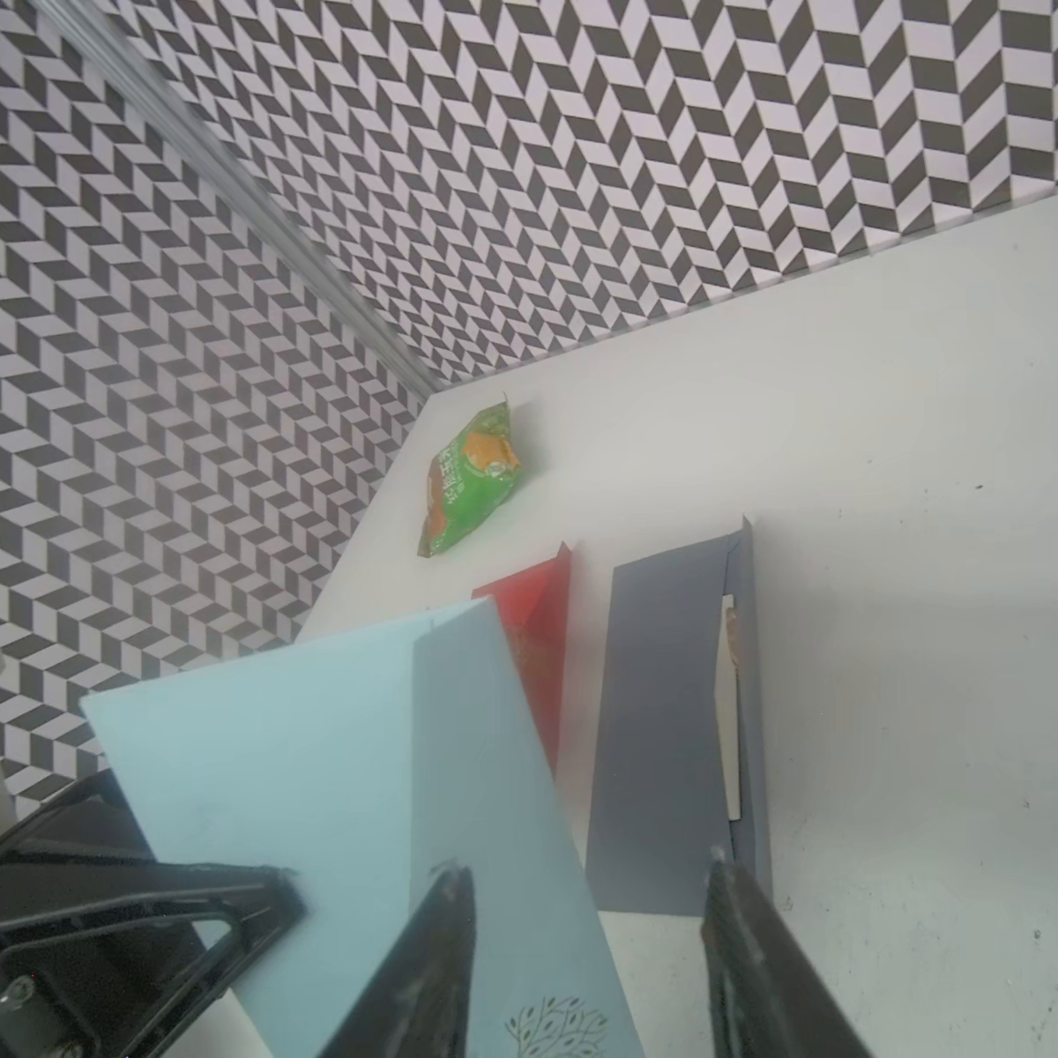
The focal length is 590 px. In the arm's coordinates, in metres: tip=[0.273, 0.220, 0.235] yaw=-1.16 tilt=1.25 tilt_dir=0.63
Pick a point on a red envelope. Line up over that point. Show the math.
Red envelope: at (529, 597)
Spot straight below the gripper: (879, 1020)
Gap right in the image ≈ -0.165 m
Gap up in the image ≈ 0.252 m
Image right, in the arm's axes = (cos(yaw), sin(yaw)) = (cos(-1.16), sin(-1.16)) = (0.399, -0.917)
Image up, in the arm's axes = (-sin(yaw), cos(yaw)) = (0.917, 0.399)
Move = gap right * image right + gap up * image up = -0.165 * (0.399, -0.917) + 0.252 * (0.917, 0.399) = (0.165, 0.252) m
Goal = tip + move = (0.273, 0.220) + (0.165, 0.252) = (0.438, 0.472) m
Length of the move = sqrt(0.165^2 + 0.252^2) = 0.301 m
Lined up already (within 0.02 m)? 0.301 >= 0.02, so no
